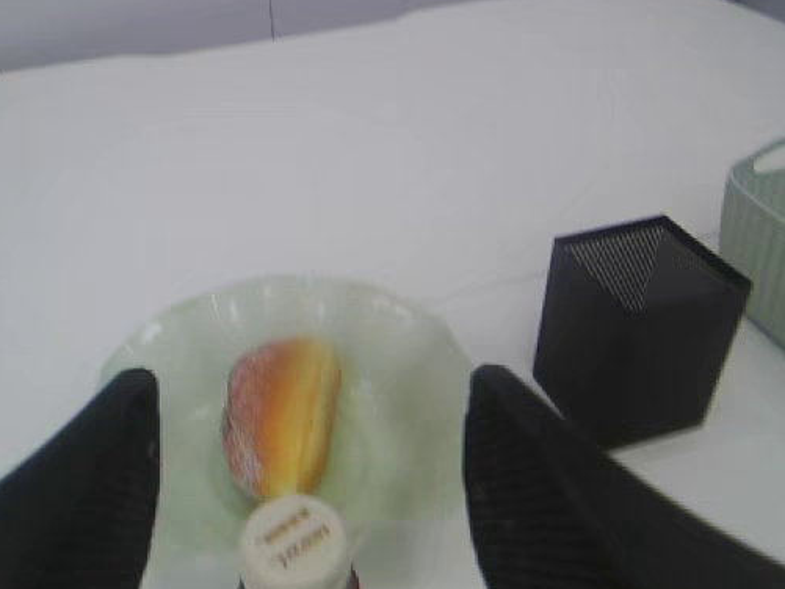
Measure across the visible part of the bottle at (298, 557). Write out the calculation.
Real size ≈ 3.1 cm
Endpoints: (240, 557), (350, 557)
Size in the image = 350 - 240 = 110 px
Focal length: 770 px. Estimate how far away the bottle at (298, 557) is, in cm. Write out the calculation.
Distance from the camera = focal length · real size / size in the image = 770 · 3.1 / 110 = 21.7 cm
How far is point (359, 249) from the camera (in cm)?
62.1
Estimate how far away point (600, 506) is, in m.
0.080
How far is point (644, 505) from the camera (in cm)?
8.0
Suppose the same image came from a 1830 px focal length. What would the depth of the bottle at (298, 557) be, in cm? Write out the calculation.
Distance from the camera = focal length · real size / size in the image = 1830 · 3.1 / 110 = 51.6 cm
